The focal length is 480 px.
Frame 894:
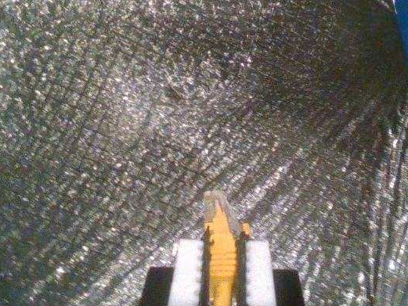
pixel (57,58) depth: 300 mm
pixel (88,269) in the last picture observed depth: 313 mm
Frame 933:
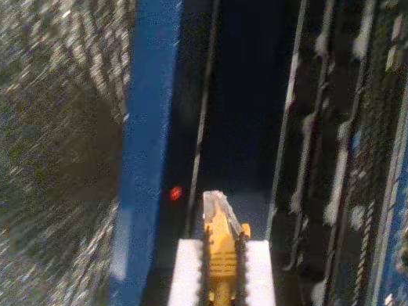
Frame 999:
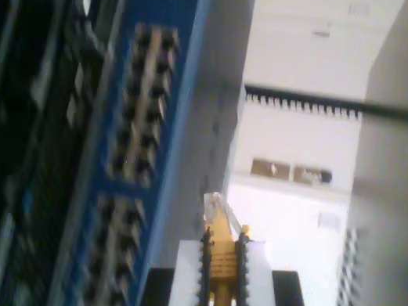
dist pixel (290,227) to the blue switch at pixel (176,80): 3216 mm
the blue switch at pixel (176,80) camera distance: 279 mm
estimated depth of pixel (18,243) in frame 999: 270 mm
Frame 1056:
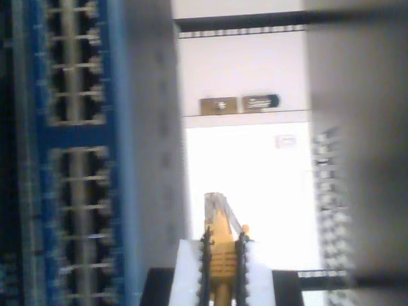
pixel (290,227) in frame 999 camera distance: 3379 mm
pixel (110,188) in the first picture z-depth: 312 mm
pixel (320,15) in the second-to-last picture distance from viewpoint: 2679 mm
